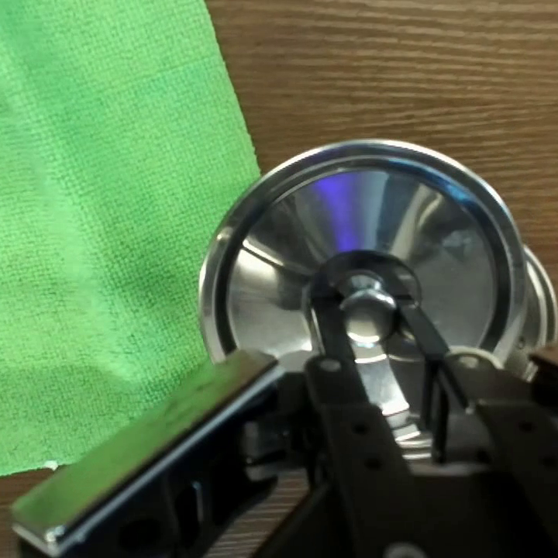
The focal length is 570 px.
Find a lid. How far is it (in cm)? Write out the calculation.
Position in the image: (368, 194)
Edges: (206, 255), (523, 248)
Size in pixels = sqrt((523 - 206)^2 + (255 - 248)^2) = 317 px
True size: about 10.0 cm
Depth = focal length * true size / size in pixels = 570 * 10.0 / 317 = 18.0 cm
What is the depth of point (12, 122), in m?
0.20
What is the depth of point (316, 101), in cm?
21.1
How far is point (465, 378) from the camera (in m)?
0.12
